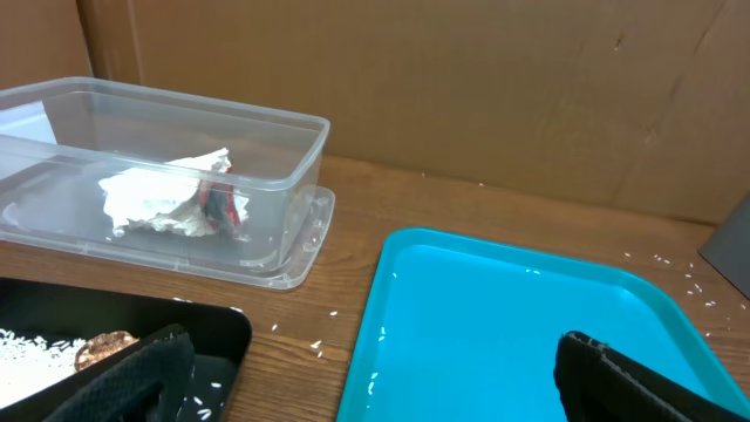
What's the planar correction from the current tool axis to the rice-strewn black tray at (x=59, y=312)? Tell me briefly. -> The gripper should go 22.1 cm left and 10.7 cm down.
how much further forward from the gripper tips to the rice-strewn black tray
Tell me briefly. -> Around 13.4 cm forward.
